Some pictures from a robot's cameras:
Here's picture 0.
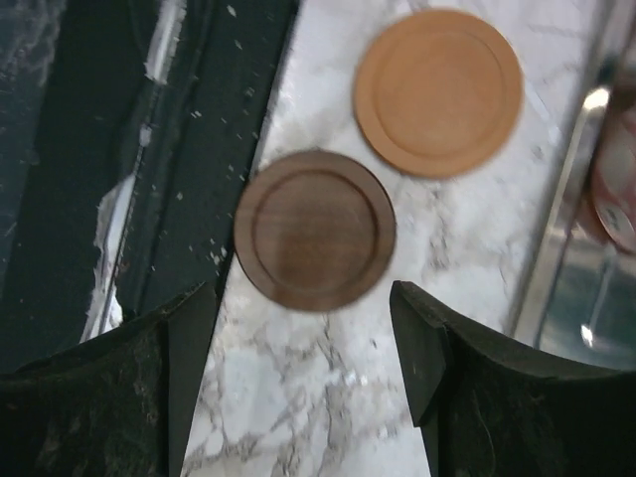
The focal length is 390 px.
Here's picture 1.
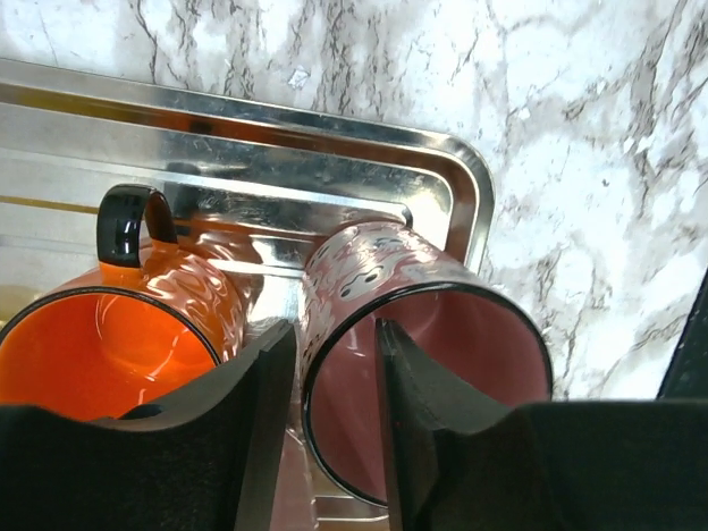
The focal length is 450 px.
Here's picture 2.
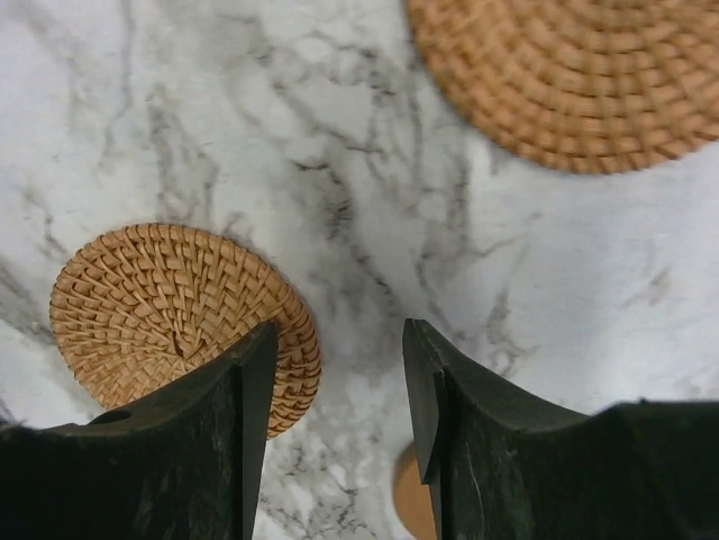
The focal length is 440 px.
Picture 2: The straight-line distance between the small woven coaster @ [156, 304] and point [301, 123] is 3.2 inches.
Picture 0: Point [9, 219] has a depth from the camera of 8.9 inches.
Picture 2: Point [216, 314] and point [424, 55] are 4.1 inches apart.
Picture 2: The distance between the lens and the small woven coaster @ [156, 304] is 6.0 inches.
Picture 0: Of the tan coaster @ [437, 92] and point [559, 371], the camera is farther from the tan coaster @ [437, 92].
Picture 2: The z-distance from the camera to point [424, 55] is 4.4 inches.
